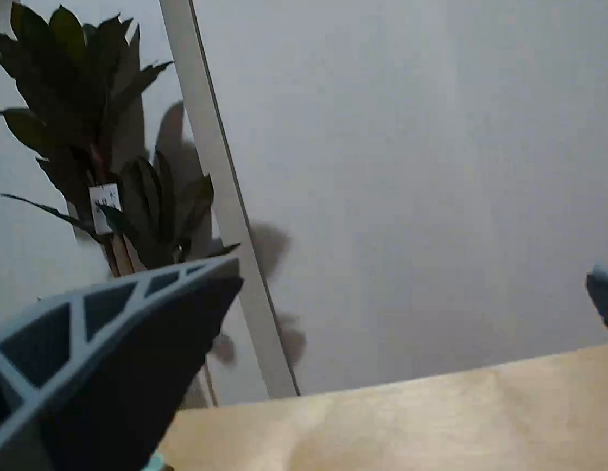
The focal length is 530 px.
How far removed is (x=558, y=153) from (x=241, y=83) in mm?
1014

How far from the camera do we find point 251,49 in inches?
65.78

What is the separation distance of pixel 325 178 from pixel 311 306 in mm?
433

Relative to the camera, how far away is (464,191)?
1582 millimetres

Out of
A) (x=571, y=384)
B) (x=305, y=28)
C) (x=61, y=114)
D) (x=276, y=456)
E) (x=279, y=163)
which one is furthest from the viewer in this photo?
(x=279, y=163)

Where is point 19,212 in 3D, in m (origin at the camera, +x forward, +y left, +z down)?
(2.073, 1.065, -0.067)

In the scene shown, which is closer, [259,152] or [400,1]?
[400,1]

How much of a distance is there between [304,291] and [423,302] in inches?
15.50

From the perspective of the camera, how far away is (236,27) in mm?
1668

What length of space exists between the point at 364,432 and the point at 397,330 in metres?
1.262

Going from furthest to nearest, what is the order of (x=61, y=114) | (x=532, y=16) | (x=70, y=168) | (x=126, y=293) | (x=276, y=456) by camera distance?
(x=70, y=168) → (x=61, y=114) → (x=532, y=16) → (x=276, y=456) → (x=126, y=293)

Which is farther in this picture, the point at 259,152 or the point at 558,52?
the point at 259,152

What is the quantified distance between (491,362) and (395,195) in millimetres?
621

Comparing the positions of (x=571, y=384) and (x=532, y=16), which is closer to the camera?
(x=571, y=384)

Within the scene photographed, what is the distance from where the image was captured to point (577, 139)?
51.04 inches

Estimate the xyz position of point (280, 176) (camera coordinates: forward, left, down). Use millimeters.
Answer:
(1750, 83, -180)

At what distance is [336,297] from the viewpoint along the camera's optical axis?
1.799m

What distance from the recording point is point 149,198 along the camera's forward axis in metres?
1.555

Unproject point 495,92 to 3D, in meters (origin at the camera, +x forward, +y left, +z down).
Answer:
(1.331, -0.507, -0.369)

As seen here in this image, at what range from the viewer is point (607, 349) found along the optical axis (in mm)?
505

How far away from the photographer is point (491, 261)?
5.297 feet

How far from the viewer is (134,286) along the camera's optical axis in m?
0.098

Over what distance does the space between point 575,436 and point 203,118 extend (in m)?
1.440
